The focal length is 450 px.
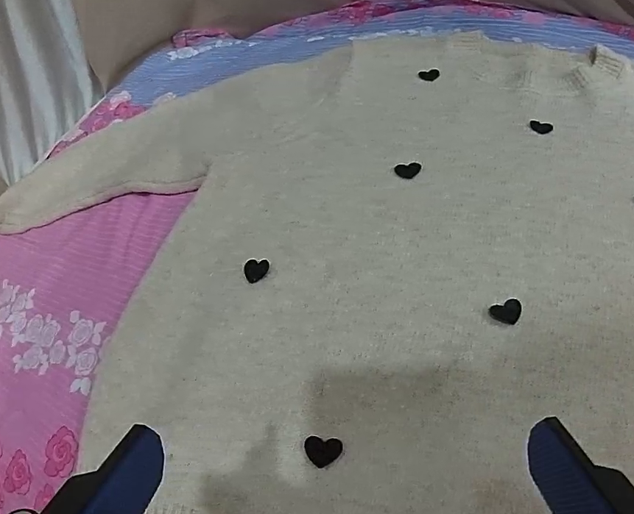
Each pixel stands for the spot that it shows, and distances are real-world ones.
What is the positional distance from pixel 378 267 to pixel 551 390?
4.94 inches

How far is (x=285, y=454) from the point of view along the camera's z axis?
21.7 centimetres

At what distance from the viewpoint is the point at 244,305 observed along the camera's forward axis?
27.8cm

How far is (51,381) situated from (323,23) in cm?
55.5

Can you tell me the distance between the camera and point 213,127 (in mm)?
417

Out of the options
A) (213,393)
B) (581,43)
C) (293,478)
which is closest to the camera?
(293,478)

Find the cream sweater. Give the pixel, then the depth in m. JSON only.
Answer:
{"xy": [461, 285], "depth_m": 0.254}

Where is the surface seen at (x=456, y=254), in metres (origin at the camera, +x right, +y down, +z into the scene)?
(0.085, -0.002, 0.268)

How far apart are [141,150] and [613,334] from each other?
1.437 feet

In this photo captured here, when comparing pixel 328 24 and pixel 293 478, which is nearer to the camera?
pixel 293 478

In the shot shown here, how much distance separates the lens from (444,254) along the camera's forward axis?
270 millimetres

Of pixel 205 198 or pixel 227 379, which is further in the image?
pixel 205 198

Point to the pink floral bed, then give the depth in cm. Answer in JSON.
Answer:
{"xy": [34, 373], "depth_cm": 30.2}

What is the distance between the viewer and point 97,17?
1.685ft

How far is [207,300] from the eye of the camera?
0.942ft

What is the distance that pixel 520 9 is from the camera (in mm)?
498

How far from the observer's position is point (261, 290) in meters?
0.28

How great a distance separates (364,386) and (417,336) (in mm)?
40

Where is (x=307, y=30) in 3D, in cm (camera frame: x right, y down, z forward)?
(-1.7, -32.2, 58.5)
